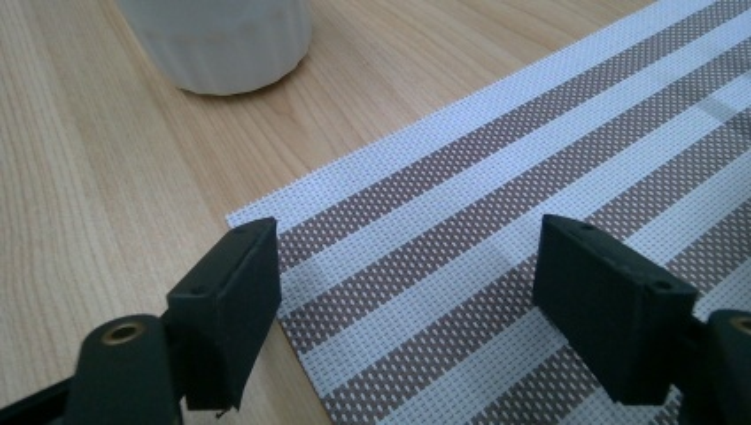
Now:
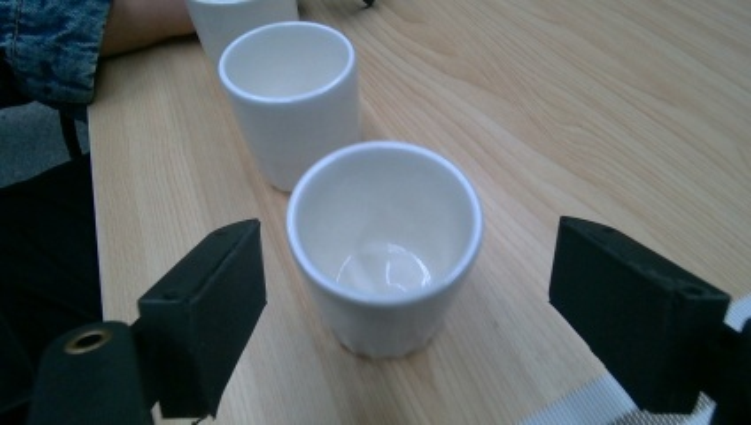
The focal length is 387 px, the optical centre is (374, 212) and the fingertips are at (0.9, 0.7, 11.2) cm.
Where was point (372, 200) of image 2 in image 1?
out of view
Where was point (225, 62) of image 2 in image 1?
out of view
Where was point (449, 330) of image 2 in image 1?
[313, 73]
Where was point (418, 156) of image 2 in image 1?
out of view
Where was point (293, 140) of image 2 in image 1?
out of view
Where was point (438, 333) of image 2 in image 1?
[299, 73]
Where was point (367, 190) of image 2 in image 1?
out of view
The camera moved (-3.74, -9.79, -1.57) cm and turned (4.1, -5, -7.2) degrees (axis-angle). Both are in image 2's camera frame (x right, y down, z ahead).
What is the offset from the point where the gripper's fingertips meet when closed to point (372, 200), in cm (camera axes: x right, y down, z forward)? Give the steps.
In image 1: out of view, so can't triangulate
Depth by eye ≈ 17.0 cm
Right of the camera = (x − centre x) × depth / focal length = (372 − 374) × 17.0 / 387 = -0.1 cm
Down from the camera = (y − centre y) × depth / focal length = (200 − 212) × 17.0 / 387 = -0.5 cm
From the fingertips = (right, down, depth) − fingertips = (-0.1, -0.5, 17.0) − (0.9, 0.7, 11.2) = (-1.0, -1.2, 5.8) cm
Between the fingers? no
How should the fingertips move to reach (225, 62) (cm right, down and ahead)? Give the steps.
In image 1: out of view, so can't triangulate
Depth by eye ≈ 17.2 cm
Right of the camera = (x − centre x) × depth / focal length = (225 − 374) × 17.2 / 387 = -6.6 cm
Down from the camera = (y − centre y) × depth / focal length = (62 − 212) × 17.2 / 387 = -6.7 cm
From the fingertips = (right, down, depth) − fingertips = (-6.6, -6.7, 17.2) − (0.9, 0.7, 11.2) = (-7.5, -7.4, 6.0) cm
Between the fingers? no
